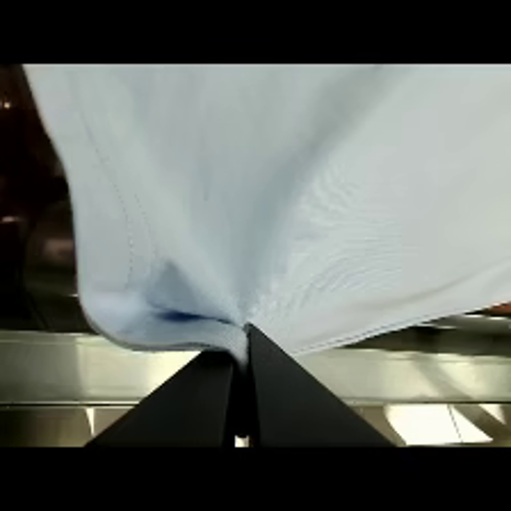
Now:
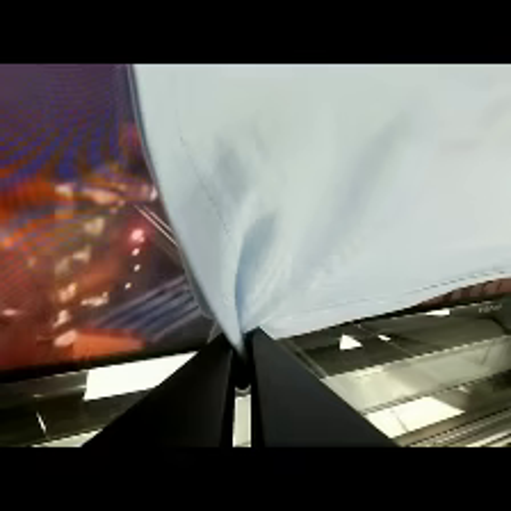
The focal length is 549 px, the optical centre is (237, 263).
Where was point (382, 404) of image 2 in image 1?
[402, 400]
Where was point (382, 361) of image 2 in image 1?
[405, 350]
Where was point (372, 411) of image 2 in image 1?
[392, 405]
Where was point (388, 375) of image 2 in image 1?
[411, 367]
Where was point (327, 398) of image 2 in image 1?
on the gripper
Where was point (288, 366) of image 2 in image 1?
on the gripper
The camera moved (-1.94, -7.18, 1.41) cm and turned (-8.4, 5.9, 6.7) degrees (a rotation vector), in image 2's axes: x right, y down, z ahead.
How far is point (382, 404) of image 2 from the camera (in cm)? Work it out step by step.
In image 1: (402, 400)
Lens distortion: small
Corrected for the turn = (402, 400) rotated by (8.4, -5.9, -6.7) degrees = (349, 299)
Shift in y = 299 - 404 = -105 px
Pixels from centre = 299 - 263 = 36 px
Depth = (focal length * move down - pixels from centre * move ahead) / shift = (549 * (-7.18) - 36 * 1.41) / (-105) = (-3941.82 - 50.76) / (-105) = -3992.58 / (-105) = 38.0 cm
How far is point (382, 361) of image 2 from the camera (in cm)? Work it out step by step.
In image 1: (405, 350)
Lens distortion: small
Corrected for the turn = (405, 350) rotated by (8.4, -5.9, -6.7) degrees = (348, 252)
Shift in y = 252 - 361 = -109 px
Pixels from centre = 252 - 263 = -11 px
Depth = (focal length * move down - pixels from centre * move ahead) / shift = (549 * (-7.18) - (-11) * 1.41) / (-109) = (-3941.82 - (-15.51)) / (-109) = -3926.31 / (-109) = 36.0 cm
